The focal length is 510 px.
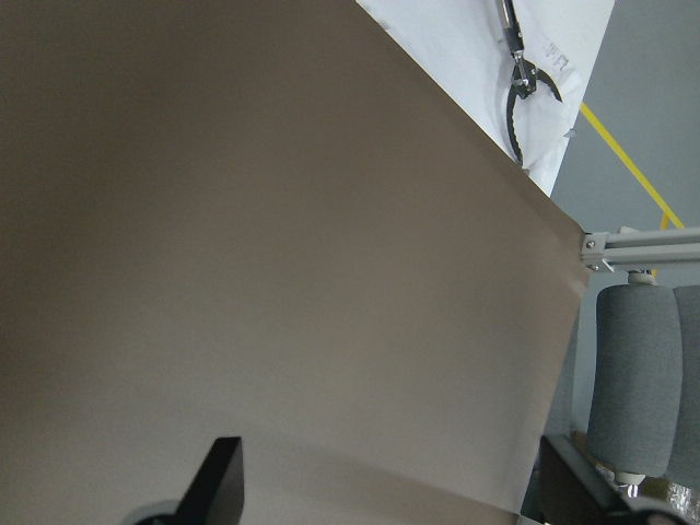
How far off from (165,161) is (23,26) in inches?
3.93

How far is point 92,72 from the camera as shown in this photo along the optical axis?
0.955 feet

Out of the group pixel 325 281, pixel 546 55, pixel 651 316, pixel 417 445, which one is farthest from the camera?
pixel 651 316

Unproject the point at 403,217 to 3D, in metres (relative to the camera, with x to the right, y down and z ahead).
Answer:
(0.044, -0.037, 0.432)

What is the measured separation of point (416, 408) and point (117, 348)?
0.830ft

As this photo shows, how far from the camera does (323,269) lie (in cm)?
38.4

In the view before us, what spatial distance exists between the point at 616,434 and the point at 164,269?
124.3 cm

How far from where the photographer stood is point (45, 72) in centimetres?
27.8

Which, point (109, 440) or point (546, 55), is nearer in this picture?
point (109, 440)

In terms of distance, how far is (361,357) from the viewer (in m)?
0.406

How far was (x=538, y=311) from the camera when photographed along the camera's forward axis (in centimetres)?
54.6

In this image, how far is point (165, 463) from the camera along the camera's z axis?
1.032ft

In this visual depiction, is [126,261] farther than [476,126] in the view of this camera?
No

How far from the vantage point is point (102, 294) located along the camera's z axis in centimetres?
29.3

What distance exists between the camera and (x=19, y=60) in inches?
10.69

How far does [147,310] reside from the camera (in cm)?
30.8

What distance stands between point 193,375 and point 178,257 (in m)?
0.076

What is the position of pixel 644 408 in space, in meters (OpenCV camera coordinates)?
(0.693, 0.349, 1.192)

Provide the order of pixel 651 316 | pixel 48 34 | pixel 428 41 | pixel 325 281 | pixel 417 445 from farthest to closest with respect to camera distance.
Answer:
pixel 651 316
pixel 428 41
pixel 417 445
pixel 325 281
pixel 48 34

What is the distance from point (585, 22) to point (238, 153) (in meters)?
0.625

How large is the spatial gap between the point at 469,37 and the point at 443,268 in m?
0.271

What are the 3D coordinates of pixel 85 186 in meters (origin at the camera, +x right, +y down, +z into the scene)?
(-0.152, -0.042, 0.289)

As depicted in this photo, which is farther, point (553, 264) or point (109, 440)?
point (553, 264)
